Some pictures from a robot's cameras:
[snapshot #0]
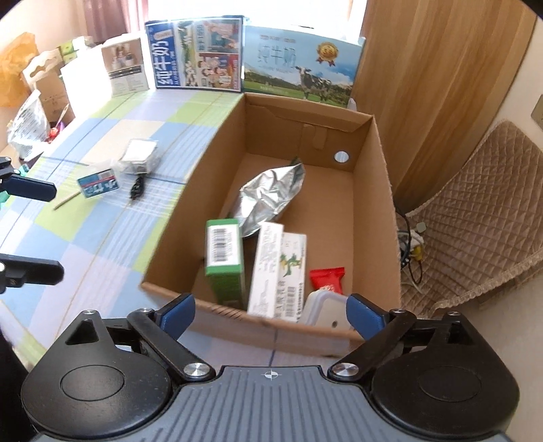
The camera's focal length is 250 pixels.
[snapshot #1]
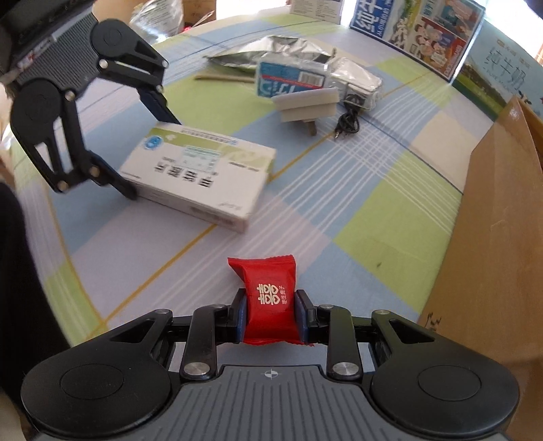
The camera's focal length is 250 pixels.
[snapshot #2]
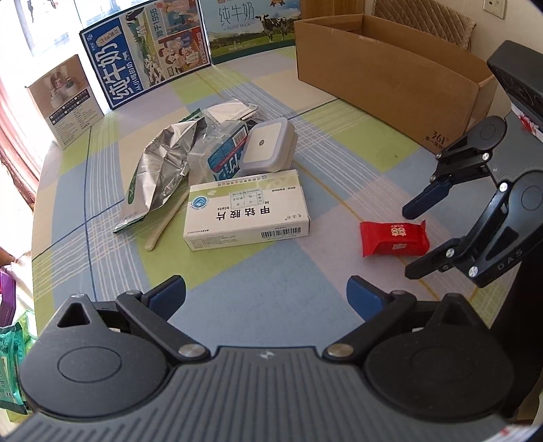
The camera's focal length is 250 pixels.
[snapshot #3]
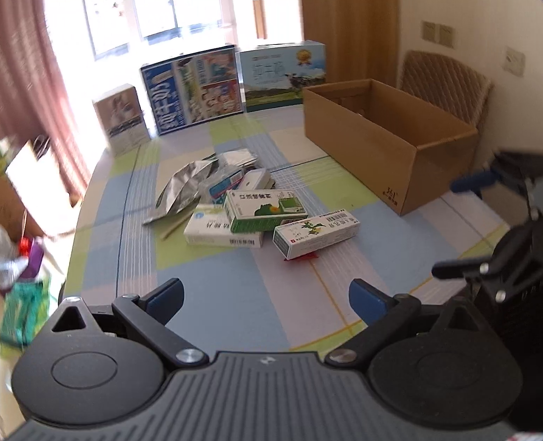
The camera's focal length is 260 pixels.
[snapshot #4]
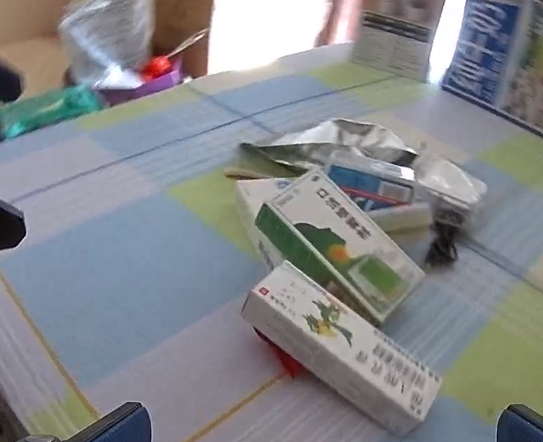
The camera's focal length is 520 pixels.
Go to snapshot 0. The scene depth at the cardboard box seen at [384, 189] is 26.7 cm.
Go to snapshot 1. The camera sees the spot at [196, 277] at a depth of 17.3 cm.
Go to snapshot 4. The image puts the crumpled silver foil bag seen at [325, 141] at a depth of 49.2 cm.
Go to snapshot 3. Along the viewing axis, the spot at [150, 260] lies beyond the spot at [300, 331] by 11.7 cm.
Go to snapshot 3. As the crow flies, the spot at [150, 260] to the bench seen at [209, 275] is 13.3 cm.
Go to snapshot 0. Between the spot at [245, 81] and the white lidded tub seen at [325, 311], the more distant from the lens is the spot at [245, 81].
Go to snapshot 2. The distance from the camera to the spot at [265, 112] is 39.9 cm.
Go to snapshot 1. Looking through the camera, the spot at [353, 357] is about 6.2 cm away.
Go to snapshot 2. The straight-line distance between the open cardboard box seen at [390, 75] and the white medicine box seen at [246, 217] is 27.8 cm.
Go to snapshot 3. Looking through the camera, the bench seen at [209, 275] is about 43.4 cm away.
